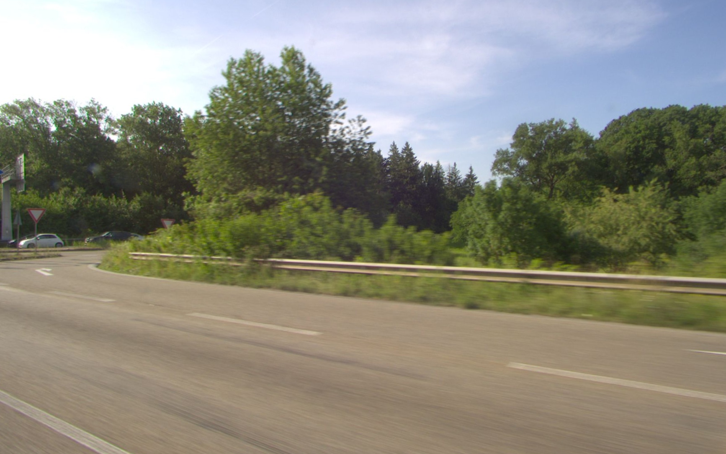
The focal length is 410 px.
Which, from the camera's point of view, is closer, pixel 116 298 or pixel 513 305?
pixel 513 305

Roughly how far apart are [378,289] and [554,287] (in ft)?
13.1

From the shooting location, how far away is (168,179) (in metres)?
74.3

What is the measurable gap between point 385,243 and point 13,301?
30.3ft

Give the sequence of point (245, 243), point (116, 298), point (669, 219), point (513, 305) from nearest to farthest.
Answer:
point (513, 305) → point (116, 298) → point (245, 243) → point (669, 219)

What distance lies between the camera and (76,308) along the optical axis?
27.1ft

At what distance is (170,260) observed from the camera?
15.2 m

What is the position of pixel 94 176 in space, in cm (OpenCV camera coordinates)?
(-4408, -787, 6596)

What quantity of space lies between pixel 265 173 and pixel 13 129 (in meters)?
72.4

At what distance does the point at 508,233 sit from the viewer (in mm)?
34942

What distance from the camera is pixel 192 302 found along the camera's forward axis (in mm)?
9202

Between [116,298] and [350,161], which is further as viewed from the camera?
[350,161]

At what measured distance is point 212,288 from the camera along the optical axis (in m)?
11.7

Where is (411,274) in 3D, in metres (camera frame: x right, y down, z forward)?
(1.23, 1.18, 10.49)

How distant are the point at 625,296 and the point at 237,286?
983 centimetres

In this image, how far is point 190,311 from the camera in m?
8.09

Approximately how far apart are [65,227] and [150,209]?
38.1 feet

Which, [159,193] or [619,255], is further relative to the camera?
[159,193]

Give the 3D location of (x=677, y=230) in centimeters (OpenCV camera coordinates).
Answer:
(3056, 35, 4109)

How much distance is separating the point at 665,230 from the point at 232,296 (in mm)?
45461

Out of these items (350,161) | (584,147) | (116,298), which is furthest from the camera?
(584,147)

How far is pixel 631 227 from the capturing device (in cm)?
4091

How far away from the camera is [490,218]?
33639mm
